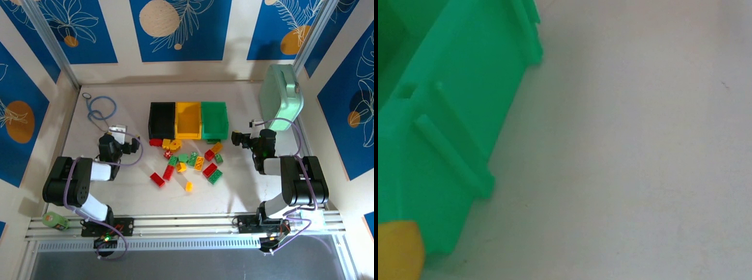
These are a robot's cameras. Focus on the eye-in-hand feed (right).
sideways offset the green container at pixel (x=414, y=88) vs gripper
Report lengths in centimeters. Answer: Just about 7.0 cm left.
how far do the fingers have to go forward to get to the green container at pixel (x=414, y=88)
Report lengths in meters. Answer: The green container at pixel (x=414, y=88): 0.055 m.
